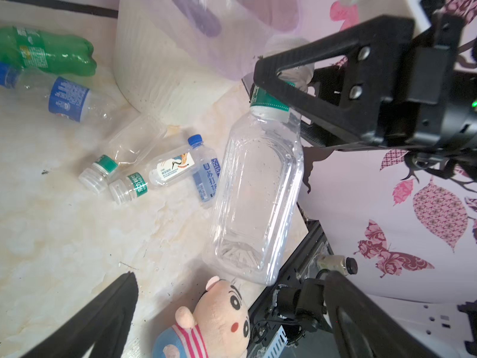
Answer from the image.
In the camera view, which horizontal direction from the bottle at x=18, y=46 is the gripper in? Answer in JSON.

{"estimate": "right"}

Looking at the picture, are the fingertips to the right or to the left of the blue cap at x=2, y=73? Answer in JSON.

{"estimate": "right"}

